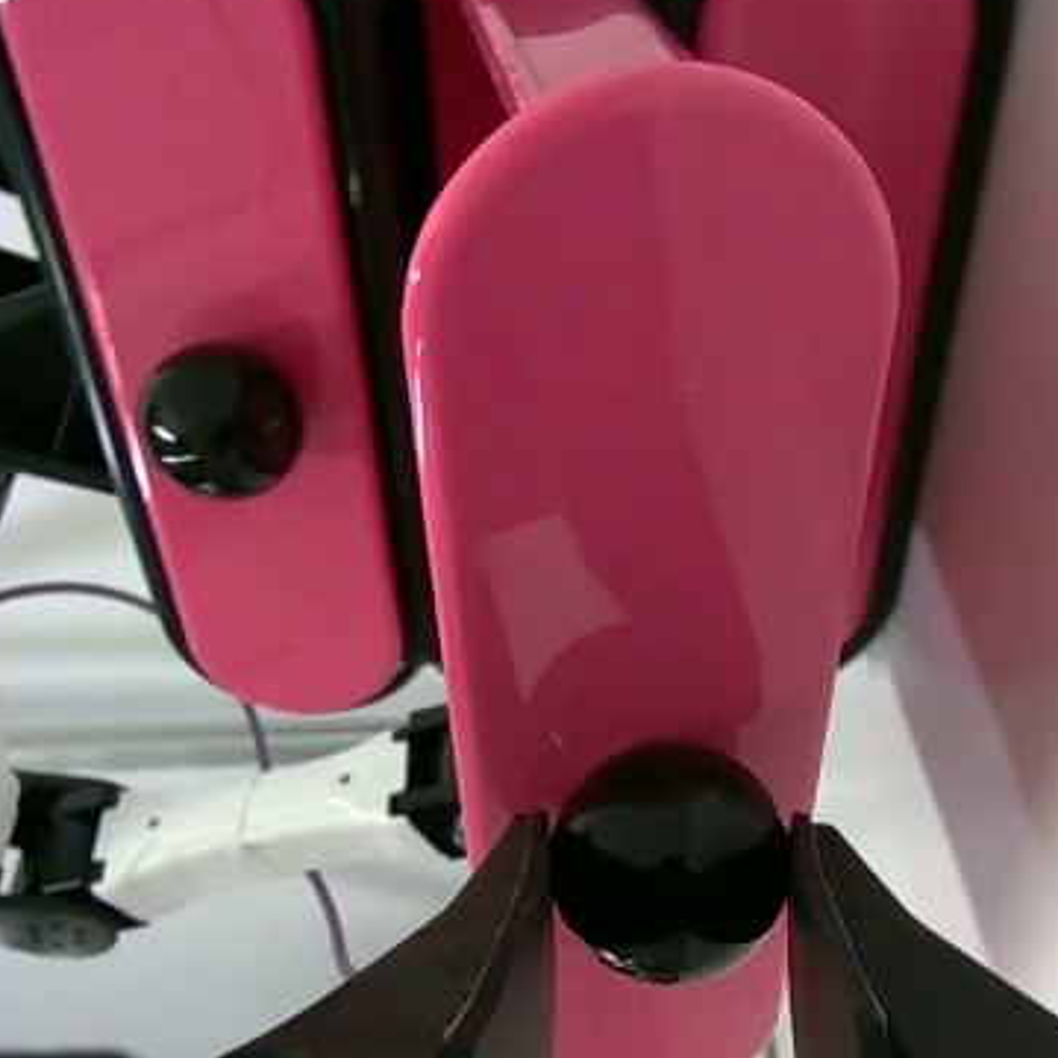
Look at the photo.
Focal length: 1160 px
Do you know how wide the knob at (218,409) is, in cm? 2.9
